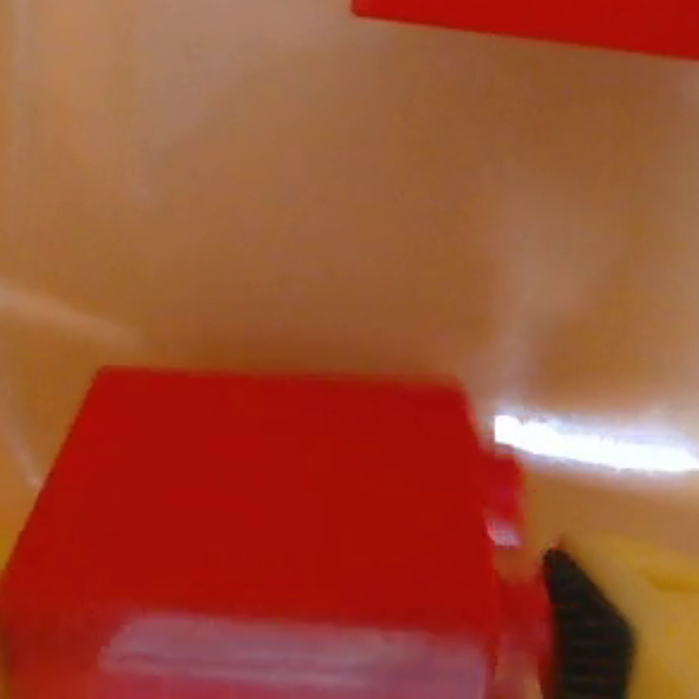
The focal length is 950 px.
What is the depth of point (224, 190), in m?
0.10
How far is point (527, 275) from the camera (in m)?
0.10
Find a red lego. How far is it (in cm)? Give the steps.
Location: (251, 601)
Endpoints: (1, 584), (505, 584)
Span in the image = 505 - 1 = 504 px
Physical span ≈ 3.9 cm
Distance = focal length × physical span / span in the image = 950 × 3.9 / 504 = 7.4 cm
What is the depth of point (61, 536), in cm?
7.6
